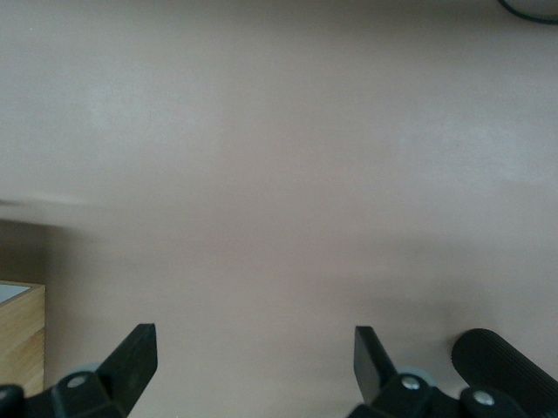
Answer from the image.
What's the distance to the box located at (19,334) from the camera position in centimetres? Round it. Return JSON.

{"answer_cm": 52}

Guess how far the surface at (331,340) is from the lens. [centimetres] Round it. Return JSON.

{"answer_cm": 58}

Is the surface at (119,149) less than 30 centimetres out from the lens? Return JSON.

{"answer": false}

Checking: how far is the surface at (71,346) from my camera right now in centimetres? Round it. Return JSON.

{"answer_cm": 58}

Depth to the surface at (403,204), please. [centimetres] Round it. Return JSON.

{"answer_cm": 55}

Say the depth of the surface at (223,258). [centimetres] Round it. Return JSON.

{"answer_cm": 56}

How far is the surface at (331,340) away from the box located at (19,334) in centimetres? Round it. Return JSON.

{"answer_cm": 50}

